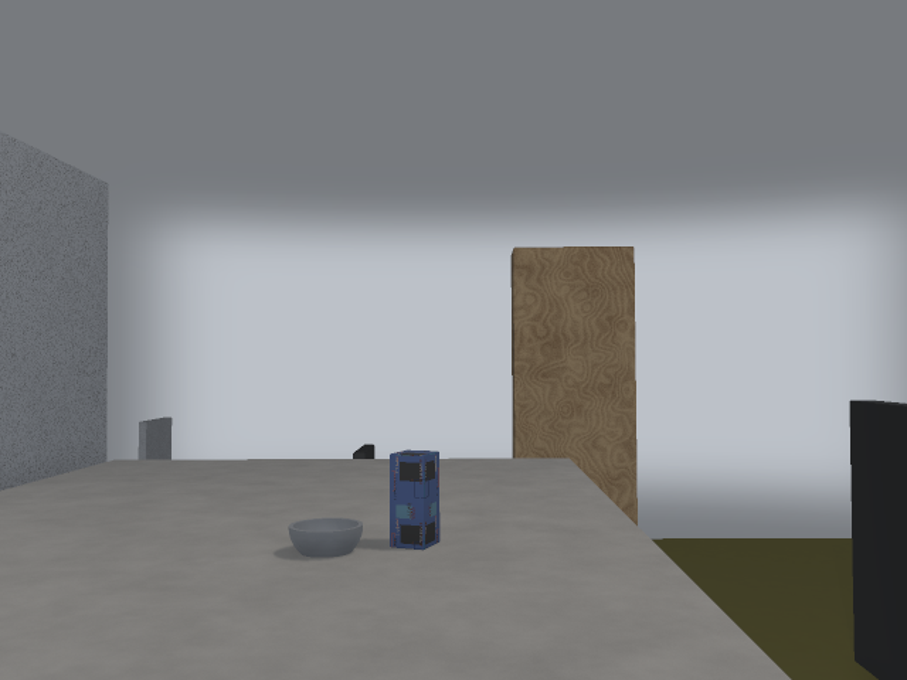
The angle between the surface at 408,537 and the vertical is 0°.
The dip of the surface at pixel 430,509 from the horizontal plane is 90°.
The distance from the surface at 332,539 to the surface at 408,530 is 7.3 centimeters.
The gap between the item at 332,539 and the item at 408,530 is 2.5 centimeters.
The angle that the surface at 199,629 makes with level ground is 0°.
